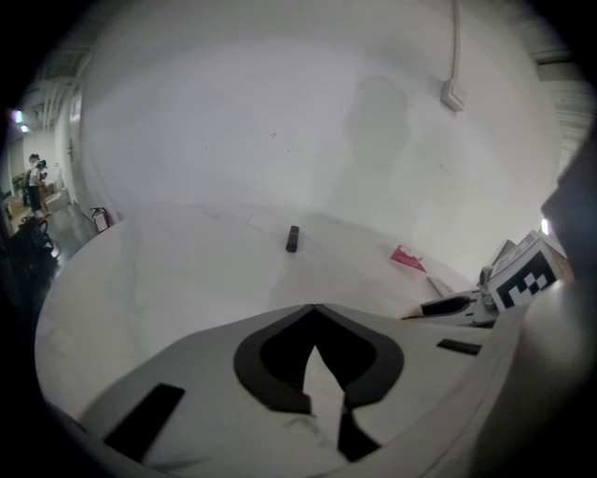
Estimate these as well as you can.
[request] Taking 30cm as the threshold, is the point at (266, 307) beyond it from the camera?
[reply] No
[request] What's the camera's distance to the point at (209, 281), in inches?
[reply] It's about 6.3in away.
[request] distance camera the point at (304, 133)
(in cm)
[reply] Looks like 34.8cm.
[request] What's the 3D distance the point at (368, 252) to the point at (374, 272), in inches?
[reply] My estimate is 3.0in.
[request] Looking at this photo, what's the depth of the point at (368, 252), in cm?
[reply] Roughly 34.3cm.
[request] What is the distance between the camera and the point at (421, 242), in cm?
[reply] I'd estimate 47.9cm.
